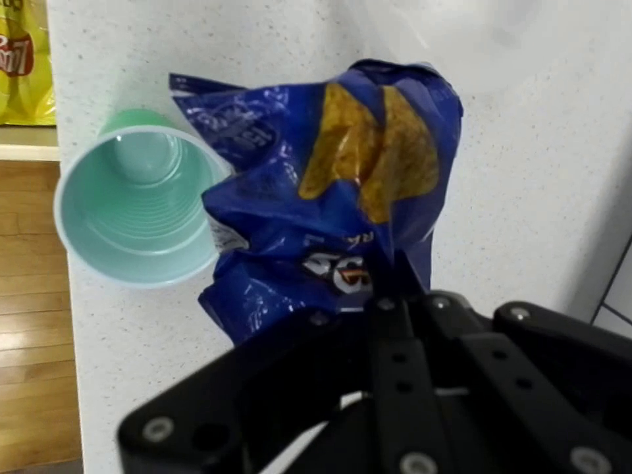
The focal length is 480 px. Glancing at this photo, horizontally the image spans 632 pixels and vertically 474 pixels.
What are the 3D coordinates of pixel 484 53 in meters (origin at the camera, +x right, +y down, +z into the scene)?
(0.138, -0.151, 0.403)

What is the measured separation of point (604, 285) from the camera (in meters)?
0.591

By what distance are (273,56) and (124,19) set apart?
102 mm

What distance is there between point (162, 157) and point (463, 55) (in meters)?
0.252

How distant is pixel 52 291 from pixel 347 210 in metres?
1.372

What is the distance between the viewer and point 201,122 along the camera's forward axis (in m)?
0.134

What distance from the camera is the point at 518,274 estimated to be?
542mm

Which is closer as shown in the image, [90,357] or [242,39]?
[242,39]

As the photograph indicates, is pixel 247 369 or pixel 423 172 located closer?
pixel 247 369

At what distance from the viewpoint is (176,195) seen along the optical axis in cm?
33.1

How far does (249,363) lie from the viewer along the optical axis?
0.341 feet

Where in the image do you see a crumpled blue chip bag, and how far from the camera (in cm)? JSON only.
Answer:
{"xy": [328, 152], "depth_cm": 13.2}

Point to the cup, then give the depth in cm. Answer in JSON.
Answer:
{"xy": [143, 198], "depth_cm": 33.1}

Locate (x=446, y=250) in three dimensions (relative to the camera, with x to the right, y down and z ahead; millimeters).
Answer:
(132, 14, 498)

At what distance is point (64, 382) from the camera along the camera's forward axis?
144.8cm

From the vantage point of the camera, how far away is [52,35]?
0.969ft

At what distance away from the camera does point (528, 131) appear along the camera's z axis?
0.461 m

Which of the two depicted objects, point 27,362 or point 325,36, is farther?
point 27,362

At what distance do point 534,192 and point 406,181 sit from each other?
40.5 centimetres
